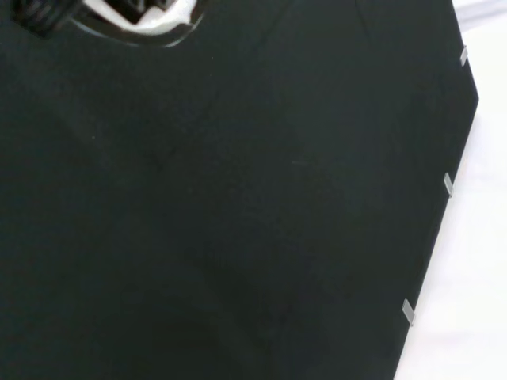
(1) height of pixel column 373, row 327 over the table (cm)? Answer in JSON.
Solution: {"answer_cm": 0.0}
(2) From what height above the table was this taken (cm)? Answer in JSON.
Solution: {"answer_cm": 30.1}
